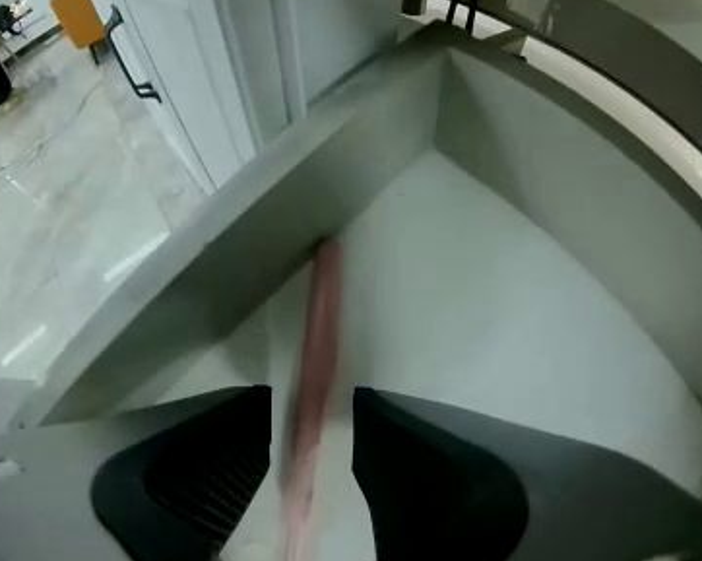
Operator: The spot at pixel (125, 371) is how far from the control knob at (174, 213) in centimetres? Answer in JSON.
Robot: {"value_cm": null}
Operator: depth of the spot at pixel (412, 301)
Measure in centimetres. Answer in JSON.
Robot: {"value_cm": 11.6}
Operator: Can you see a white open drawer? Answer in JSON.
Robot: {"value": true}
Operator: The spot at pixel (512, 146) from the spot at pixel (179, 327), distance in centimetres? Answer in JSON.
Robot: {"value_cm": 13.8}
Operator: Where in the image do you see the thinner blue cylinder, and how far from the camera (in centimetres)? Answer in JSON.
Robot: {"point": null, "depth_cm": null}
